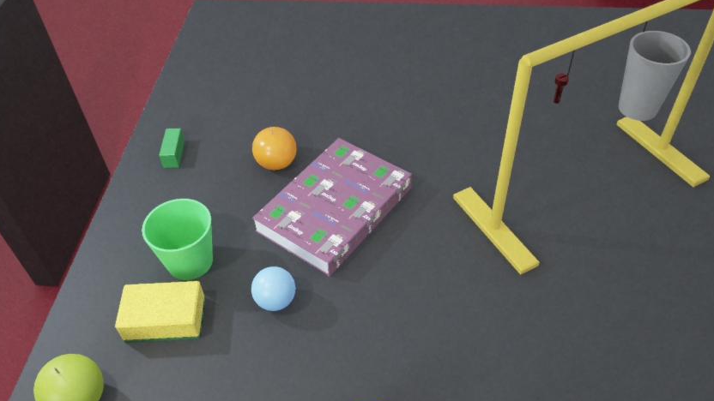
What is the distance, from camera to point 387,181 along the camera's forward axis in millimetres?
991

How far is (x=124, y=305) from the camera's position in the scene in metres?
0.85

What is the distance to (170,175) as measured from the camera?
41.55 inches

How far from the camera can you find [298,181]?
99.6cm

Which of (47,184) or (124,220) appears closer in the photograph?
(124,220)

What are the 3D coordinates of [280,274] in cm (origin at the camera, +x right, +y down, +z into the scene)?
(-9.8, 9.4, 85.6)

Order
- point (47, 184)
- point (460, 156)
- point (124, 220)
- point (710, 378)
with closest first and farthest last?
point (710, 378), point (124, 220), point (460, 156), point (47, 184)

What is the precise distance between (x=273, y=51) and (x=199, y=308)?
0.58 meters

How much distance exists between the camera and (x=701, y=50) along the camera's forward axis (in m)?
0.91

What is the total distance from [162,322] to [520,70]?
520 mm

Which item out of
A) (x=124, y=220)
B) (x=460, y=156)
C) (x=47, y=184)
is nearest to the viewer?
(x=124, y=220)

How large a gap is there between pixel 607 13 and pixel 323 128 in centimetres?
62.1

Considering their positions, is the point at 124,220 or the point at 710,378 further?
the point at 124,220

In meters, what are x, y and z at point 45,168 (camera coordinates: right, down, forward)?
(-0.898, -0.093, 1.929)

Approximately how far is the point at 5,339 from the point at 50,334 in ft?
4.05

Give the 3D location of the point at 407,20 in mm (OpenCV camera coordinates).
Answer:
(98, -350, 1313)

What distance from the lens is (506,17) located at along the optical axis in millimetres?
1309

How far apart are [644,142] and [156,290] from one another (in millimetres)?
760

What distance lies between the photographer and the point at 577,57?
121.8 cm

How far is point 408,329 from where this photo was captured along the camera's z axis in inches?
33.84

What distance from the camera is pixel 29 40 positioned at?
1.82 meters

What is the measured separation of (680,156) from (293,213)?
1.945ft
